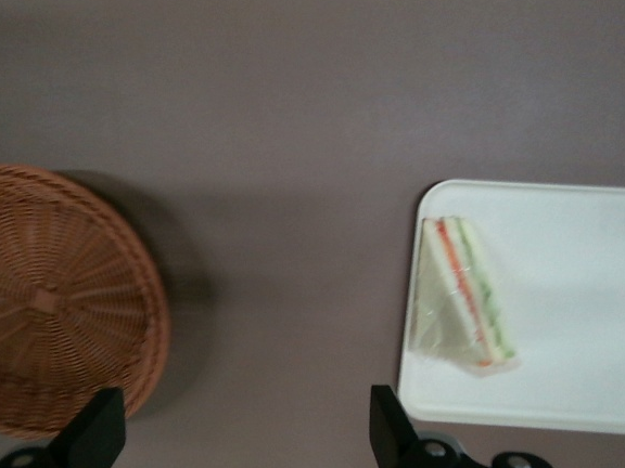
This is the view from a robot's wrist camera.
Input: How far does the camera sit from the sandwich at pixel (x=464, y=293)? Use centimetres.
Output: 43.4 cm
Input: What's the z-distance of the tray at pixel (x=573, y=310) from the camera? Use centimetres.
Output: 43.7 cm
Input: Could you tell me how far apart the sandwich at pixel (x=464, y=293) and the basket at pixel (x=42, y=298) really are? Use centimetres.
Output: 44.8 cm
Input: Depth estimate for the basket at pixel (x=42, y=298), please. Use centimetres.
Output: 44.4 cm
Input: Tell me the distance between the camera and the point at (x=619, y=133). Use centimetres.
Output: 40.4 cm
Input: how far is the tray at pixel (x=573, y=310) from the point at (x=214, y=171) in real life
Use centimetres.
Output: 39.7 cm
